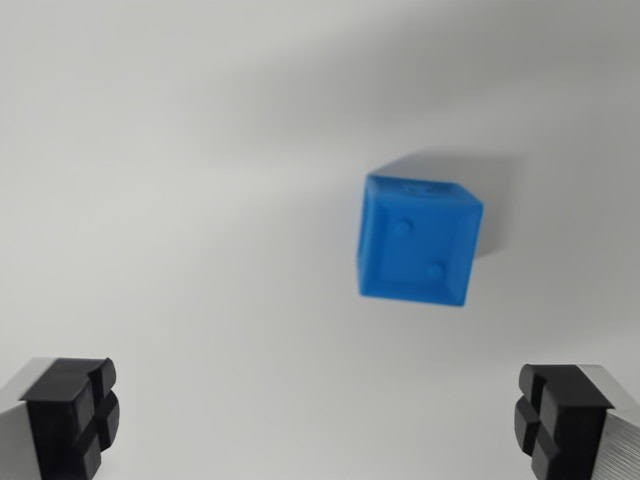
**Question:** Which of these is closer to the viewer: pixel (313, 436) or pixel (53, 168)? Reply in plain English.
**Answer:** Weighing pixel (313, 436) against pixel (53, 168) for camera distance, the nearer is pixel (53, 168).

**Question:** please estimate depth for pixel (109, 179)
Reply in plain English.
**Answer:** In this image, the depth of pixel (109, 179) is roughly 30.4 cm.

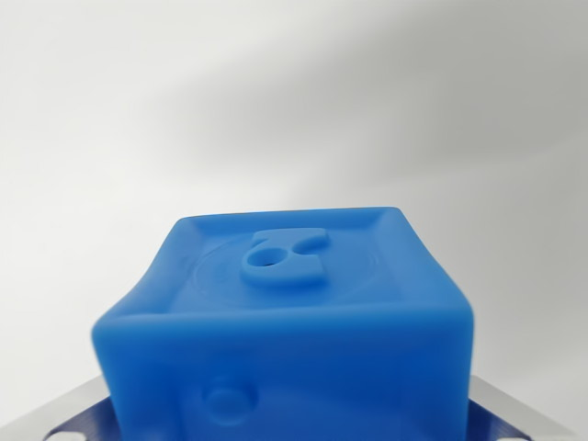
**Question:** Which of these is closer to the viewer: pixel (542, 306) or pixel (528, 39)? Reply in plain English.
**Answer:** Weighing pixel (542, 306) against pixel (528, 39) for camera distance, the nearer is pixel (528, 39).

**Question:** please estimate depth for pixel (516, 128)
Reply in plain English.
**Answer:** In this image, the depth of pixel (516, 128) is roughly 24.2 cm.

